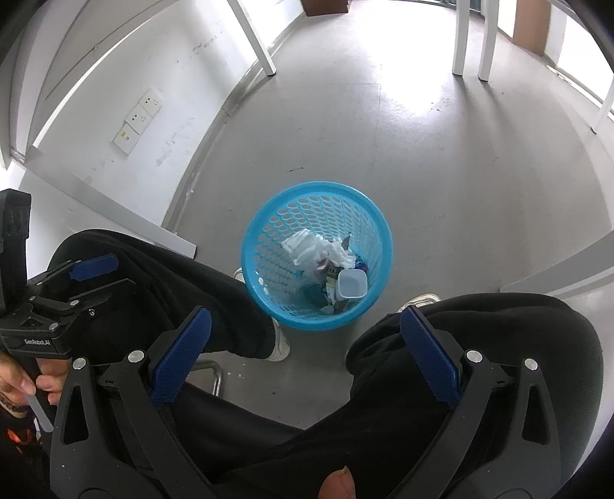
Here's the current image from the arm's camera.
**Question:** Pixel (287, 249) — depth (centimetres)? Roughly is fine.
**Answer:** About 51 centimetres.

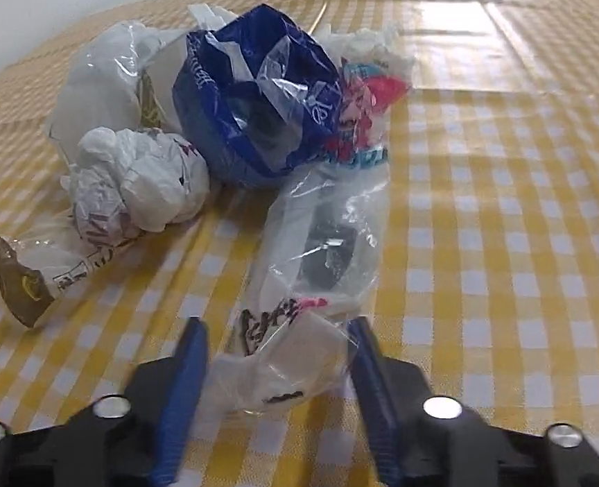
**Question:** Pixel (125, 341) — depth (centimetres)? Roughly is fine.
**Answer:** About 15 centimetres.

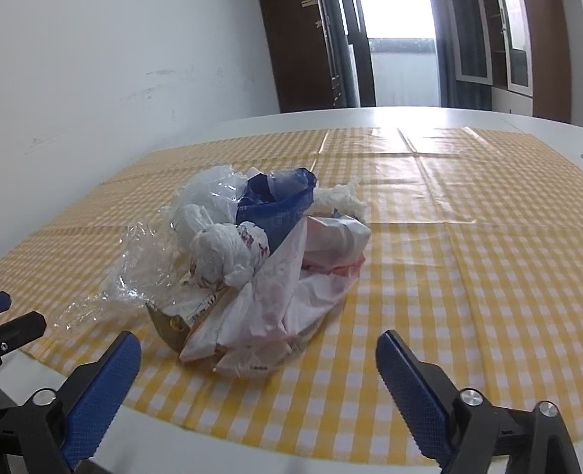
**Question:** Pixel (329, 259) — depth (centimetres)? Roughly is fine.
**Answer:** About 21 centimetres.

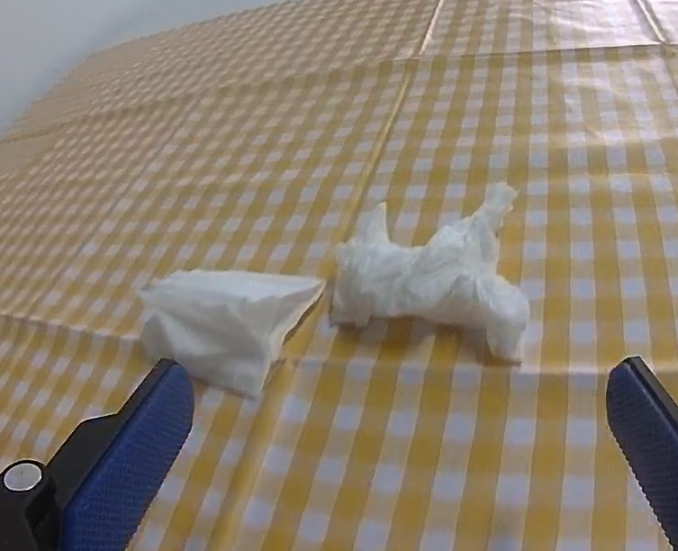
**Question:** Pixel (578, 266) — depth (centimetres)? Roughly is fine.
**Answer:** About 23 centimetres.

